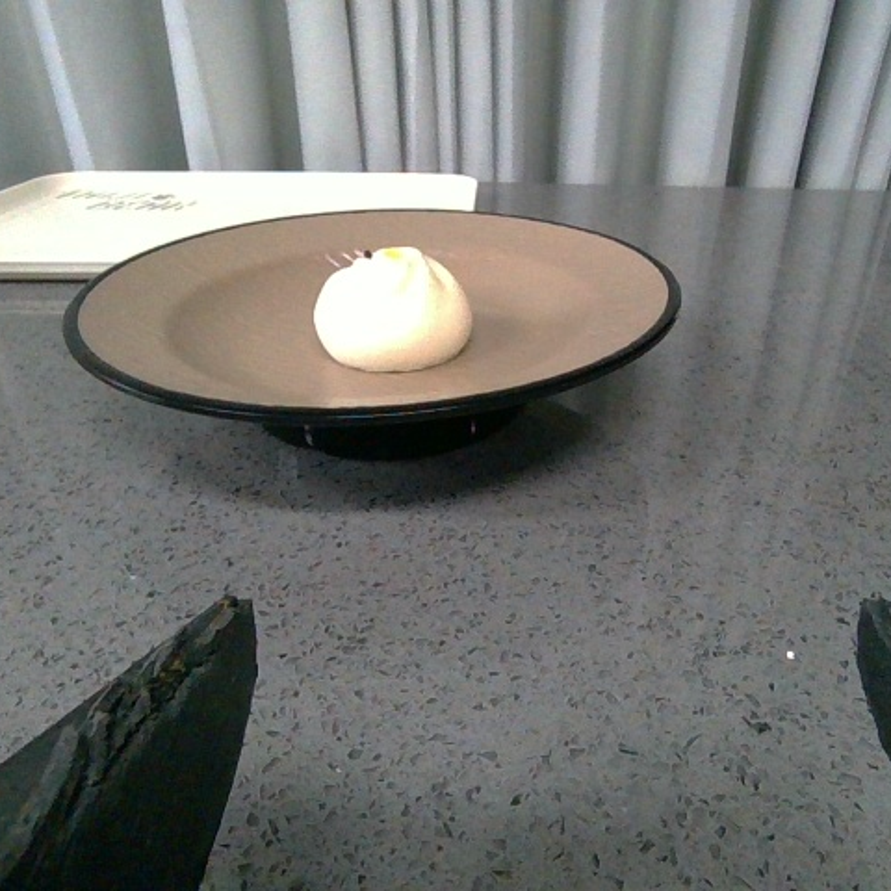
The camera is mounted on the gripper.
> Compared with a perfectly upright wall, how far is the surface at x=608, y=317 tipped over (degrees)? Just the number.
61
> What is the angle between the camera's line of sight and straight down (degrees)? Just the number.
60
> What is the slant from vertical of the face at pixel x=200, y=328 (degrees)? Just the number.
54
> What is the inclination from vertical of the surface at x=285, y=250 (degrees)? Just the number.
52
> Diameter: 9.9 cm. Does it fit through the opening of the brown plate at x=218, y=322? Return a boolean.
True
